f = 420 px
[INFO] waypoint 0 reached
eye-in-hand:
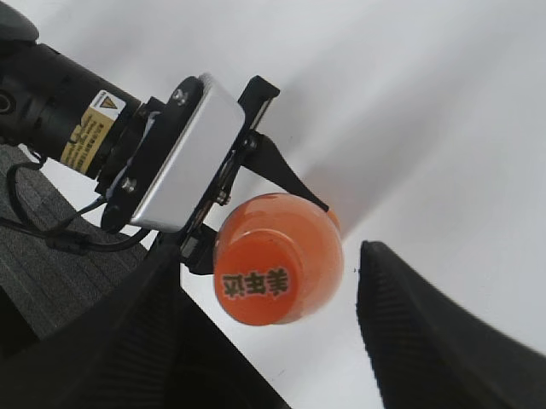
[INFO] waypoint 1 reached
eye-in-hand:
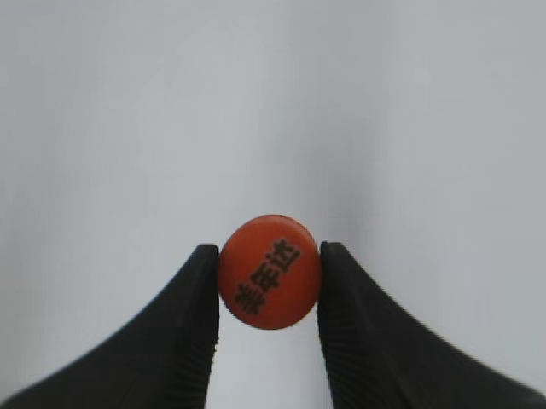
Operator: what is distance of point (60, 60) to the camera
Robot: 0.461 m
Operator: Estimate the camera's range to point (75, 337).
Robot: 0.417 m
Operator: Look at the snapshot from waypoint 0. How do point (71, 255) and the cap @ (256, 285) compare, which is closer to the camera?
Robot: the cap @ (256, 285)
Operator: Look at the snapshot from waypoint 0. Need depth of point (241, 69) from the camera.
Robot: 0.393 m
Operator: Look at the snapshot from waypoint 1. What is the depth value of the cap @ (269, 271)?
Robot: 0.110 m
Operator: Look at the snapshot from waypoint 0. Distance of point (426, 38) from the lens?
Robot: 0.365 m
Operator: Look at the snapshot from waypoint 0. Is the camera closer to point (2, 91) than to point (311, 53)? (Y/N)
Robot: Y
